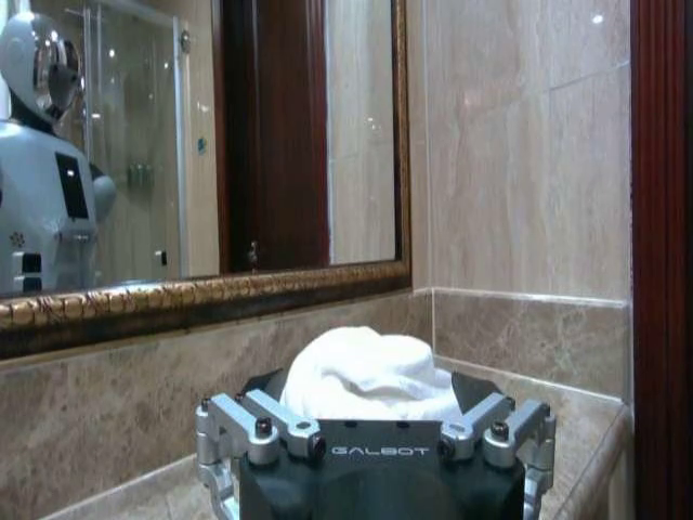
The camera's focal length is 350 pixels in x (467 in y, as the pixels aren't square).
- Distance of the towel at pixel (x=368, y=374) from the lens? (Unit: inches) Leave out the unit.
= 16.3
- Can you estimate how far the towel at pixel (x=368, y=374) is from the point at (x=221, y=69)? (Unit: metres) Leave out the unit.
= 1.334
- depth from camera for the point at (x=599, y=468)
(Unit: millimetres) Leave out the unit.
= 399
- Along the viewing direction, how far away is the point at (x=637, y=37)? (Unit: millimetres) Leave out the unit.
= 522
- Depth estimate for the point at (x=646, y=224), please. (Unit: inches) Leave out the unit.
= 20.3
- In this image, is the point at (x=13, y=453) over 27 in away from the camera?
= No
